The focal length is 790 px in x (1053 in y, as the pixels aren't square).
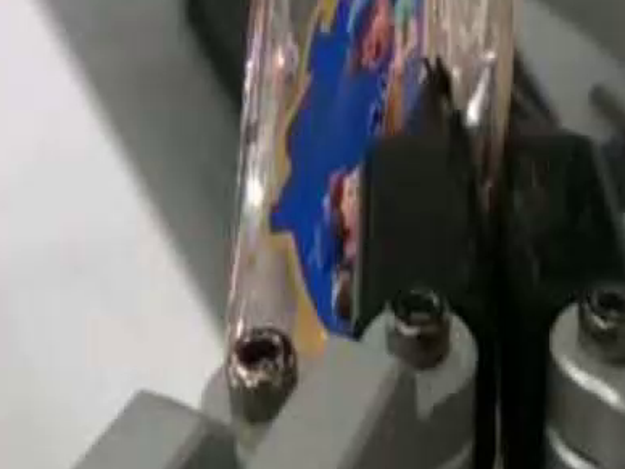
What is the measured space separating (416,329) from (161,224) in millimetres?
893

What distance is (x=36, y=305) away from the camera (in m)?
1.05

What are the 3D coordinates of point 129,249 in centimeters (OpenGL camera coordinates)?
(-21.5, -1.0, -97.3)

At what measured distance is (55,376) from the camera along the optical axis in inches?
41.18

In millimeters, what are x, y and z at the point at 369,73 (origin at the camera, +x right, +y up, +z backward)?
(12, 24, -154)

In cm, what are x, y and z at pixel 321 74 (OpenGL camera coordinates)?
(0.2, 2.6, -16.6)

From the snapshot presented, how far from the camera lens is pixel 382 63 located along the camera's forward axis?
0.15m

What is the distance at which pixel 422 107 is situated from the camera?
5.20 inches

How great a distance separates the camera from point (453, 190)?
116mm

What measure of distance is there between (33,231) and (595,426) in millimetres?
1019

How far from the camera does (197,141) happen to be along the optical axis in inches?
42.90

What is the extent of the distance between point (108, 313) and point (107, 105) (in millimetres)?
192

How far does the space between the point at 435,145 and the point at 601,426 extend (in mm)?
44

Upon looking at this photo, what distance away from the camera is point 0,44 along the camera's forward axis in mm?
1021

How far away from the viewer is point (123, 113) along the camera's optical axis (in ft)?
3.33

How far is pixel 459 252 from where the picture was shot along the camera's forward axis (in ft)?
0.35
